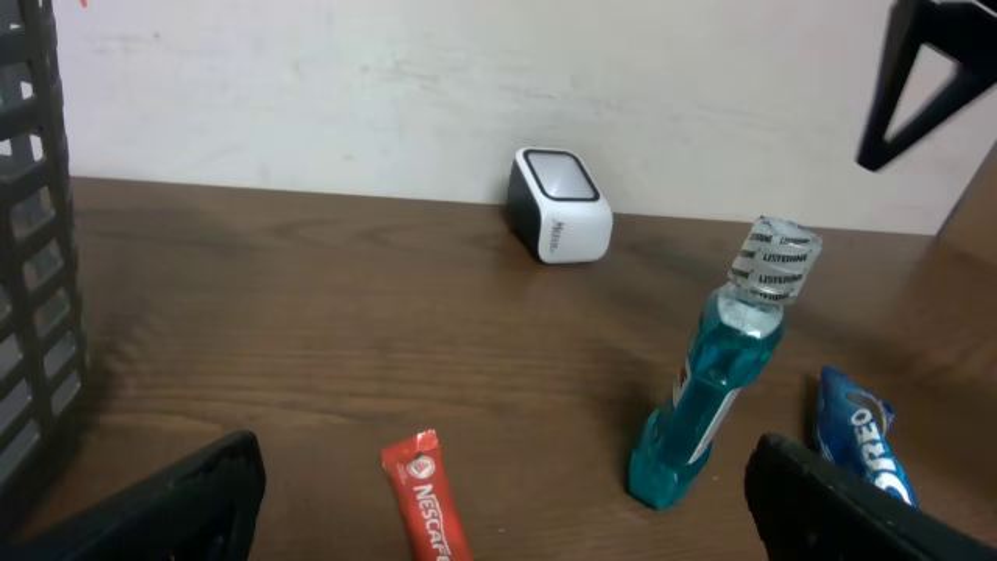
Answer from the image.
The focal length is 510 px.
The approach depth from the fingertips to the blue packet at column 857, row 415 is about 19 cm.
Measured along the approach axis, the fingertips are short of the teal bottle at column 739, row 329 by 14 cm.
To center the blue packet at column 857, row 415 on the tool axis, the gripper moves 24 cm to the right and 16 cm down.
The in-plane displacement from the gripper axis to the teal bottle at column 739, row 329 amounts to 11 cm to the right and 6 cm down.
